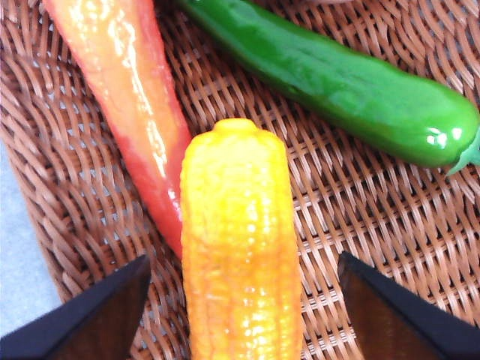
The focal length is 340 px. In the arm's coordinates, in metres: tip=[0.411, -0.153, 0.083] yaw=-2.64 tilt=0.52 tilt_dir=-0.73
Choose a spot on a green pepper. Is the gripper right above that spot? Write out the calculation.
Green pepper: at (337, 83)
Spot straight below the gripper: (248, 262)
Offset right in the image ≈ 0.035 m
Offset up in the image ≈ 0.070 m
Image right, in the arm's axes = (cos(yaw), sin(yaw)) = (cos(-2.64), sin(-2.64)) = (-0.877, -0.481)
Image up, in the arm's axes = (-sin(yaw), cos(yaw)) = (0.481, -0.877)
Move = offset right × image right + offset up × image up = 0.035 × (-0.877, -0.481) + 0.070 × (0.481, -0.877) = (0.003, -0.078) m
New position = tip + move = (0.411, -0.153) + (0.003, -0.078) = (0.414, -0.231) m
Distance to move = √(0.003² + (-0.078)²) = 0.078 m
Lined up (within 0.02 m)? 0.078 ≥ 0.02, so no
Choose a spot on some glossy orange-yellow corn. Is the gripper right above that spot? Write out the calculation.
Glossy orange-yellow corn: at (240, 247)
Spot straight below the gripper: (248, 262)
Offset right in the image ≈ -0.003 m
Offset up in the image ≈ 0.005 m
Image right, in the arm's axes = (cos(yaw), sin(yaw)) = (cos(-2.64), sin(-2.64)) = (-0.877, -0.481)
Image up, in the arm's axes = (-sin(yaw), cos(yaw)) = (0.481, -0.877)
Move = offset right × image right + offset up × image up = -0.003 × (-0.877, -0.481) + 0.005 × (0.481, -0.877) = (0.005, -0.003) m
New position = tip + move = (0.411, -0.153) + (0.005, -0.003) = (0.416, -0.156) m
Distance to move = √(0.005² + (-0.003)²) = 0.006 m
Lined up (within 0.02 m)? 0.006 < 0.02, so yes
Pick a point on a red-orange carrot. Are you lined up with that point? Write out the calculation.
Red-orange carrot: at (131, 97)
Spot straight below the gripper: (248, 262)
Offset right in the image ≈ -0.048 m
Offset up in the image ≈ 0.065 m
Image right, in the arm's axes = (cos(yaw), sin(yaw)) = (cos(-2.64), sin(-2.64)) = (-0.877, -0.481)
Image up, in the arm's axes = (-sin(yaw), cos(yaw)) = (0.481, -0.877)
Move = offset right × image right + offset up × image up = -0.048 × (-0.877, -0.481) + 0.065 × (0.481, -0.877) = (0.073, -0.034) m
New position = tip + move = (0.411, -0.153) + (0.073, -0.034) = (0.484, -0.187) m
Distance to move = √(0.073² + (-0.034)²) = 0.081 m
Lined up (within 0.02 m)? 0.081 ≥ 0.02, so no
